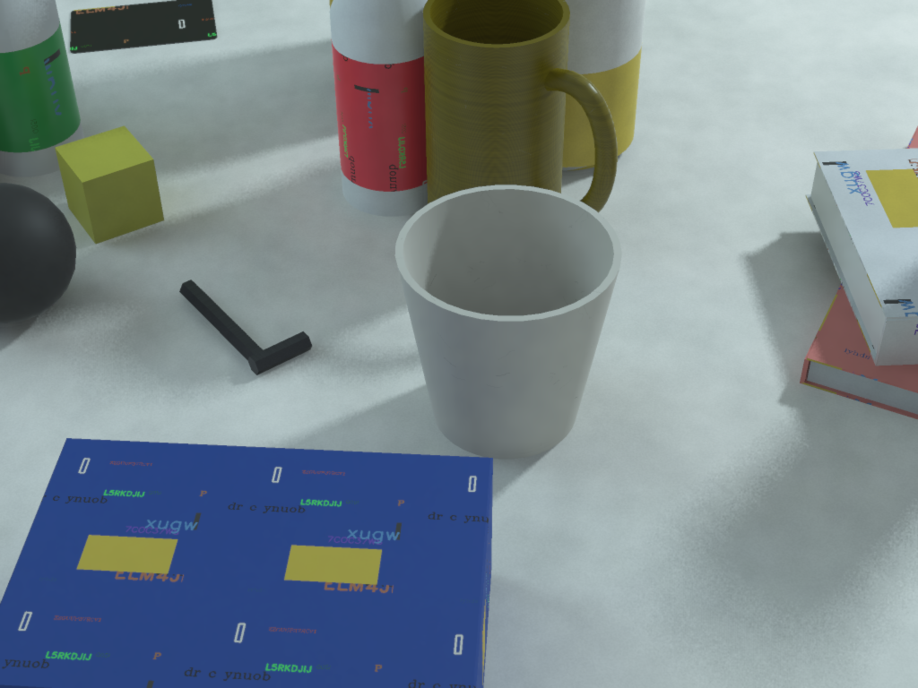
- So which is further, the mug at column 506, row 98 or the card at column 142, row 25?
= card
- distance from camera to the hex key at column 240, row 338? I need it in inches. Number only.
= 24.3
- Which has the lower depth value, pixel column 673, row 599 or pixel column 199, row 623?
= pixel column 199, row 623
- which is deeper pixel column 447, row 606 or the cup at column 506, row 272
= cup at column 506, row 272
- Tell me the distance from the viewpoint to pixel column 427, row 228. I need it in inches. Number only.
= 22.1
